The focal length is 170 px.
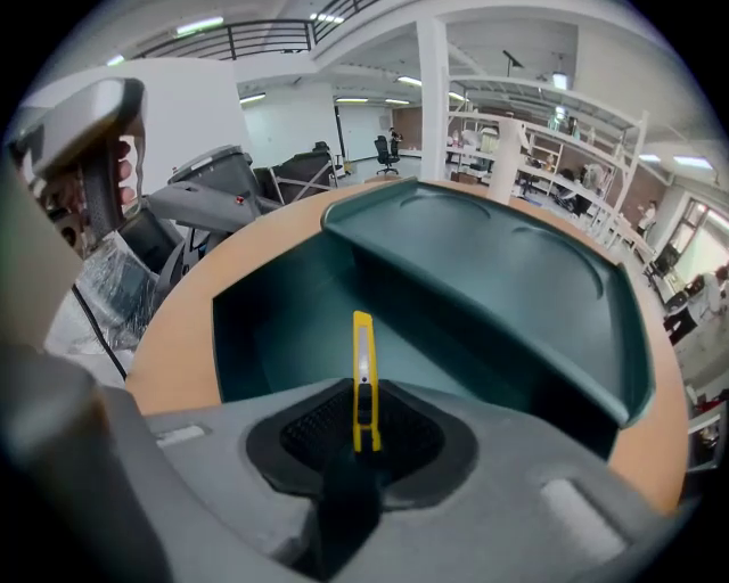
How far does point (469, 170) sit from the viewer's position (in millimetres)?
1712

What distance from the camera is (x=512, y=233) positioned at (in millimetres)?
110

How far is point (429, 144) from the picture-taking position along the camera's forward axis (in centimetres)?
154.8

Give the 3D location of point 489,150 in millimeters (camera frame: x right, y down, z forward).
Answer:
(1295, -1481, 1280)

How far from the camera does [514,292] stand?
0.08m

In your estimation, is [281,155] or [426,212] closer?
[426,212]

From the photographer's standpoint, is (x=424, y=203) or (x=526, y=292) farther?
(x=424, y=203)

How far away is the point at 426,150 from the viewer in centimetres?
163.1

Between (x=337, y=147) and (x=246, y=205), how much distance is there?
479.3 cm

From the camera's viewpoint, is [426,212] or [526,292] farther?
[426,212]

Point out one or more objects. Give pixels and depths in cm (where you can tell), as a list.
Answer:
- yellow utility knife (362, 362)
- dark green box (502, 284): 8.3 cm

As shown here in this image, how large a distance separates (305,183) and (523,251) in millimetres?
1362

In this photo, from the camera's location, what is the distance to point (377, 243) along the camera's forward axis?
0.381ft

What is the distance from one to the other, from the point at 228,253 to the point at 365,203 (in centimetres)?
31.1

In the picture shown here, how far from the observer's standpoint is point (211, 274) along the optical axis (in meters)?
0.25

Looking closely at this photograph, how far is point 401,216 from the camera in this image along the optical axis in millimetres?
139

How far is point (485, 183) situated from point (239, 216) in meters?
2.55

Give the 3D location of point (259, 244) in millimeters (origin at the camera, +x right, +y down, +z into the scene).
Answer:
(-210, -92, 300)
